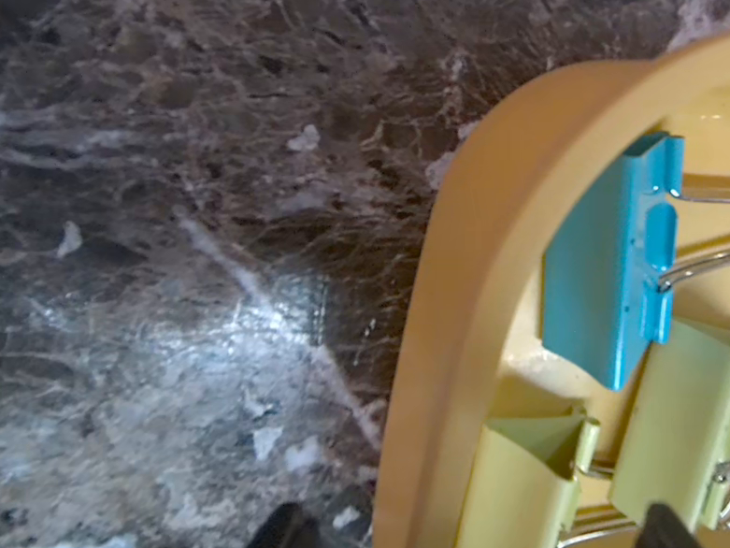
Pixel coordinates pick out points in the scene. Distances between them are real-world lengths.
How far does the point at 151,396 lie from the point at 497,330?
3.79 inches

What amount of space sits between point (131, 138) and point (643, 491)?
150 mm

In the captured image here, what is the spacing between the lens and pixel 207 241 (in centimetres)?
14.0

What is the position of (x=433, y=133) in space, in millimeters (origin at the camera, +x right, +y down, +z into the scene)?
(16, -30, 139)

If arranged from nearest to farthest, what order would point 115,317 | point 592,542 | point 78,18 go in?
1. point 78,18
2. point 115,317
3. point 592,542

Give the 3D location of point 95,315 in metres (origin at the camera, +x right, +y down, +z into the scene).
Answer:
(-0.053, 0.007, 0.143)

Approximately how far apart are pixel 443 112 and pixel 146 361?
8.1cm

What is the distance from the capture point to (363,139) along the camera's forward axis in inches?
5.40

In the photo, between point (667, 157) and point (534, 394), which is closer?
point (667, 157)

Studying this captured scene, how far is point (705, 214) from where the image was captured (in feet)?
0.498

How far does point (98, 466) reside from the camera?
15.6 cm

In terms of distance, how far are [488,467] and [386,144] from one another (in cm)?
7.5

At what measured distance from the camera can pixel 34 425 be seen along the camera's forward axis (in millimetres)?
150

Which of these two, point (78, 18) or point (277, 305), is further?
point (277, 305)

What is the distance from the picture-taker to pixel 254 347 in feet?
0.495

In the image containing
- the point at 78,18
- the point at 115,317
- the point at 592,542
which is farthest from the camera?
the point at 592,542

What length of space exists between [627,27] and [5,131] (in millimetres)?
131

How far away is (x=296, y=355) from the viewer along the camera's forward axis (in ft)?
0.503

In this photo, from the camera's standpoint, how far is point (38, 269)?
138 mm

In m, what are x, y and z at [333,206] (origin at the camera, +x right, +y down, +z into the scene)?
(-0.006, -0.015, 0.141)

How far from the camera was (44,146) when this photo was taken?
129 mm

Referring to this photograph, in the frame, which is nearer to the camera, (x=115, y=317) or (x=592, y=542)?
(x=115, y=317)

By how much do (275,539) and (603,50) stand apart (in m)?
0.114
